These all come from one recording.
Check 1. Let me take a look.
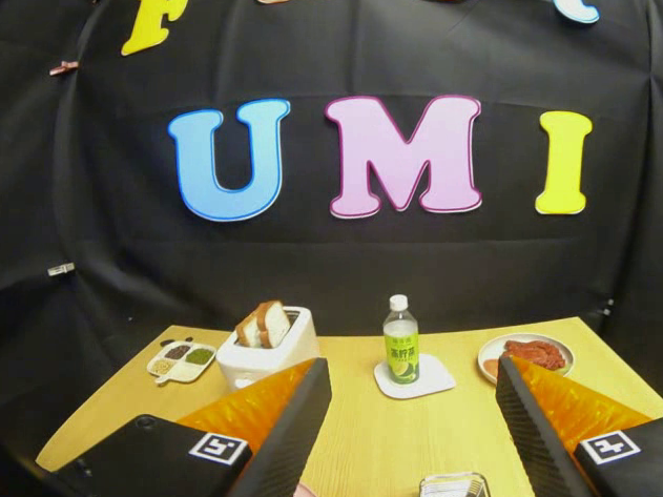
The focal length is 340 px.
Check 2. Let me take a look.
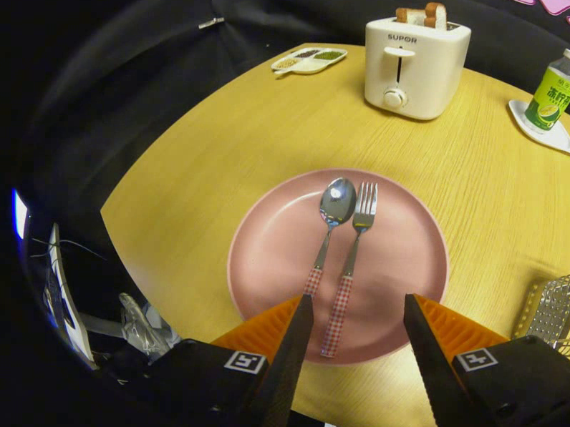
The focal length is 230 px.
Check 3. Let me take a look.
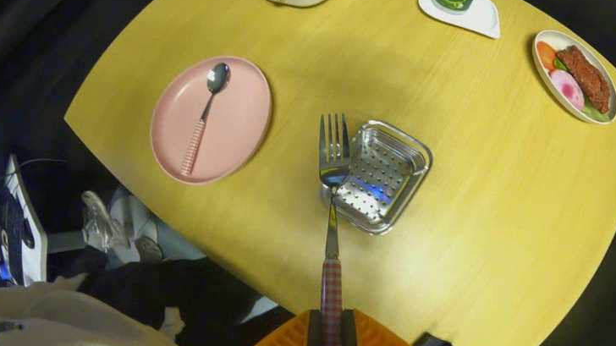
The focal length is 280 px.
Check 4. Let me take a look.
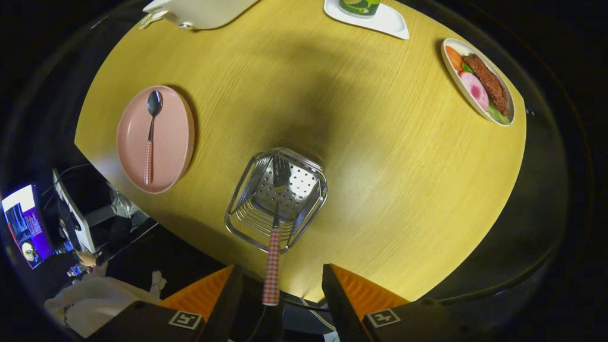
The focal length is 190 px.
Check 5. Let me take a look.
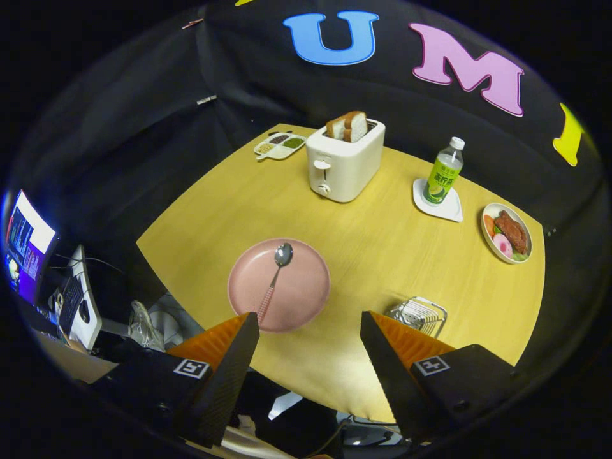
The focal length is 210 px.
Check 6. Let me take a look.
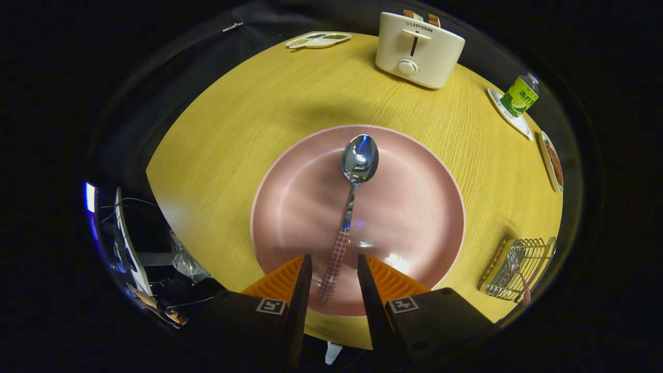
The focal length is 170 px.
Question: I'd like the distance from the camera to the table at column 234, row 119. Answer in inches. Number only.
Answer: 8.0

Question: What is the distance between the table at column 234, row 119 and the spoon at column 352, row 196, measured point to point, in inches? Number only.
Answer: 8.9

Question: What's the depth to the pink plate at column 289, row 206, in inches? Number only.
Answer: 6.3

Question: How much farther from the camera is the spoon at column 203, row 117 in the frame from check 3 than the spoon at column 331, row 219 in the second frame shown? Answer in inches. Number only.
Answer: 6.2

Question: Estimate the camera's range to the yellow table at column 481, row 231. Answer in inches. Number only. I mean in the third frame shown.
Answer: 11.5

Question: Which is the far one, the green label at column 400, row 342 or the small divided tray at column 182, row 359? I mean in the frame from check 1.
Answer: small divided tray

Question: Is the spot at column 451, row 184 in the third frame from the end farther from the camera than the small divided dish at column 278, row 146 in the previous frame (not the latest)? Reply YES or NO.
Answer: NO

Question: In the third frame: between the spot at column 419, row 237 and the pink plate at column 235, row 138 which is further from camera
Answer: pink plate at column 235, row 138

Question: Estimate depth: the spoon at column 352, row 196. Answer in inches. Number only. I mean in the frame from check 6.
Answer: 6.2

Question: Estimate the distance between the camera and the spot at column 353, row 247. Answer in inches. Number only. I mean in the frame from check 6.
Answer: 5.9

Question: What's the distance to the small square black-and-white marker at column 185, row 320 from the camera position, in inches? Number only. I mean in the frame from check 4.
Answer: 1.7

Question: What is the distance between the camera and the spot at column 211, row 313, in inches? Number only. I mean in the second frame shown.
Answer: 8.7

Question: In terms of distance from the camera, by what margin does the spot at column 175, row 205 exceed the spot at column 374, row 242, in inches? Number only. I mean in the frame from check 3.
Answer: 2.5

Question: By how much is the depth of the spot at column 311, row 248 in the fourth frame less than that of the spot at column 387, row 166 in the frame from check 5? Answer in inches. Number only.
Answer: 11.9

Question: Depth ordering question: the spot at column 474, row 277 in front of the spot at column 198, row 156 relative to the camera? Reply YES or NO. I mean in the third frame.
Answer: YES

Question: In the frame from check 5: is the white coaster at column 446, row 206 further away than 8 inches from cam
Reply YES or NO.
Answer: YES

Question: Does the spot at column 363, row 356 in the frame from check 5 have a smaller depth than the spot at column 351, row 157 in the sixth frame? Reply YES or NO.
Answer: NO

